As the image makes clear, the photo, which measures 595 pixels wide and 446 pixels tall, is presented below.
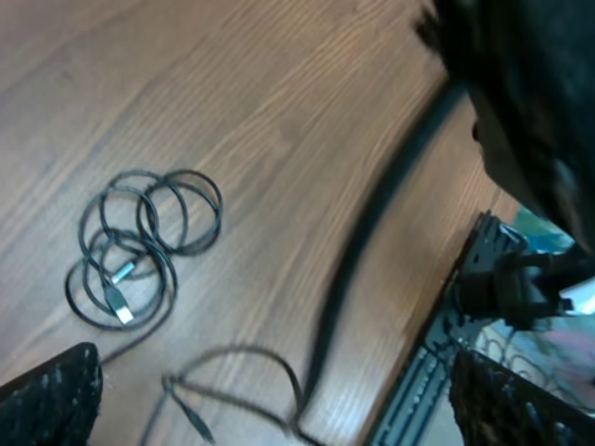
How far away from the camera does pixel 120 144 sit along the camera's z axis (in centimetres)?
47.2

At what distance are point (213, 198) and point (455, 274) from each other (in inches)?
13.89

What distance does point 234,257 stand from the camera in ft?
1.595

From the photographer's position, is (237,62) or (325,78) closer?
(237,62)

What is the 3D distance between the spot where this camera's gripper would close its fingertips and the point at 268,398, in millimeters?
399

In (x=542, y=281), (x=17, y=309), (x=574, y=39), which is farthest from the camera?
(x=542, y=281)

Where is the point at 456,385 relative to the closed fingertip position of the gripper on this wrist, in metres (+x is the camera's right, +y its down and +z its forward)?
(0.042, 0.004, 0.000)

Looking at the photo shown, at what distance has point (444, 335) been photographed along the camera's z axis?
1.774 feet

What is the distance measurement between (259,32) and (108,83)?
0.761 feet

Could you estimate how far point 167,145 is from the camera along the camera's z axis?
1.617 ft

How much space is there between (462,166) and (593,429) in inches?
25.90

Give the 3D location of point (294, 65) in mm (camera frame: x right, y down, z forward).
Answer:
(-5, -234, 597)

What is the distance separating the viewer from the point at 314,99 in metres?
0.593

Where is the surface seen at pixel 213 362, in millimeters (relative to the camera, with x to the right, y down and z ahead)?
(-94, 156, 445)

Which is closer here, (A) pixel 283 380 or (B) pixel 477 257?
(A) pixel 283 380

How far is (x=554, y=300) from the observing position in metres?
0.422

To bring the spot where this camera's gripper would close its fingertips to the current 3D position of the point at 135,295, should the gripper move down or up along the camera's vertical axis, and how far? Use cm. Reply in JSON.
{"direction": "down", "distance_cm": 4.6}

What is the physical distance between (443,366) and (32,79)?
61.6cm

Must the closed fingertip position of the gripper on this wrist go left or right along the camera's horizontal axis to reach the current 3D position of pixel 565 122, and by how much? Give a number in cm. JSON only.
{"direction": "right", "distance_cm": 3.9}

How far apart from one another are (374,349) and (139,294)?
0.299 m

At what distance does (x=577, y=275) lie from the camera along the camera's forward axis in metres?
0.411

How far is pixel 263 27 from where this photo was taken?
594 mm

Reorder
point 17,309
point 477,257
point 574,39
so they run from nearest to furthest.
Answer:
point 574,39, point 17,309, point 477,257

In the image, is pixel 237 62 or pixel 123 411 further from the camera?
pixel 237 62

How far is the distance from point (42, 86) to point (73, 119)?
0.053m

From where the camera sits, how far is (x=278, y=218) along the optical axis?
1.709 feet

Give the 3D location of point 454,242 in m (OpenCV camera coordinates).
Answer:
(0.237, 0.029, 0.618)
